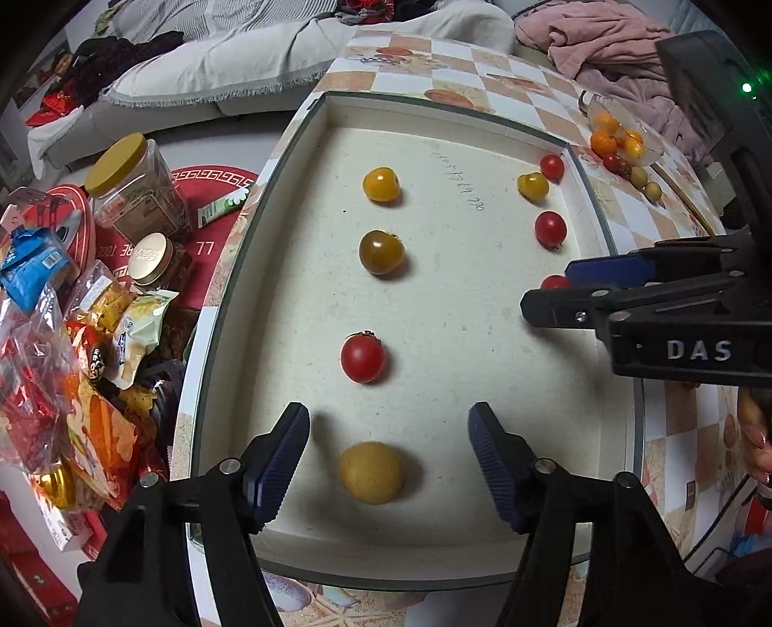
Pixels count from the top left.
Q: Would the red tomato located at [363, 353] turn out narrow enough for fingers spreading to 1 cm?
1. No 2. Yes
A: 1.
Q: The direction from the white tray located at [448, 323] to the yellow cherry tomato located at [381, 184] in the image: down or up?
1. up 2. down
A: 1.
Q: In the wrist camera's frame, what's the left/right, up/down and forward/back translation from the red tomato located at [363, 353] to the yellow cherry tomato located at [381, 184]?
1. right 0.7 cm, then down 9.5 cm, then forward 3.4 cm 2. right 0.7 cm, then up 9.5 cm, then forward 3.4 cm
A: 2.
